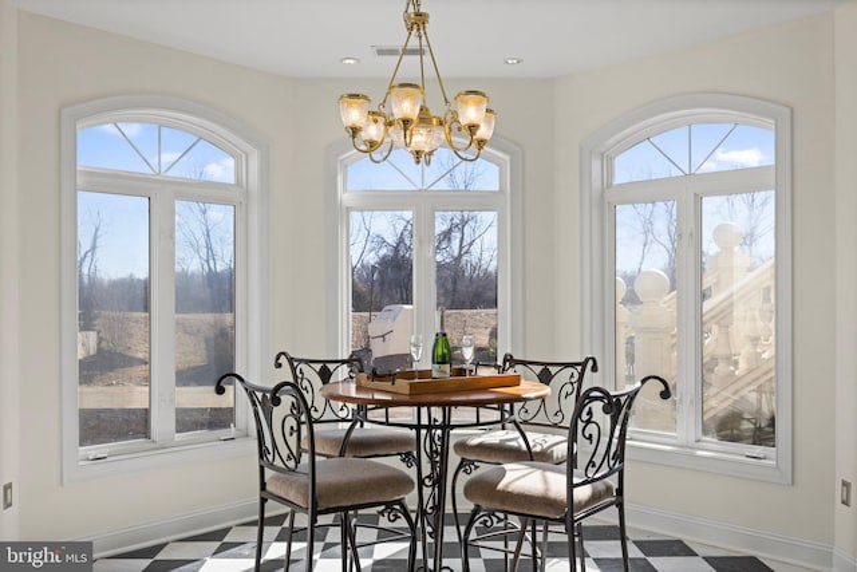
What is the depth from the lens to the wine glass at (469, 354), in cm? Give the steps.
Edges: (467, 334), (469, 374)
Real span across the line of sight ~ 18.3 cm
Apparent span = sqrt((469 - 467)**2 + (374 - 334)**2) = 40 px
Focal length ~ 780 px
Distance from the camera = focal length * real span / apparent span = 780 * 18.3 / 40 = 356.9 cm
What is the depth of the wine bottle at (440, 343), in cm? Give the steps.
Edges: (441, 308), (441, 378)
Real span across the line of sight ~ 30.9 cm
Apparent span = 378 - 308 = 70 px
Distance from the camera = focal length * real span / apparent span = 780 * 30.9 / 70 = 344.3 cm
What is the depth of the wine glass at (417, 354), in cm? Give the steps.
Edges: (416, 334), (416, 375)
Real span across the line of sight ~ 18.5 cm
Apparent span = 375 - 334 = 41 px
Distance from the camera = focal length * real span / apparent span = 780 * 18.5 / 41 = 352.0 cm
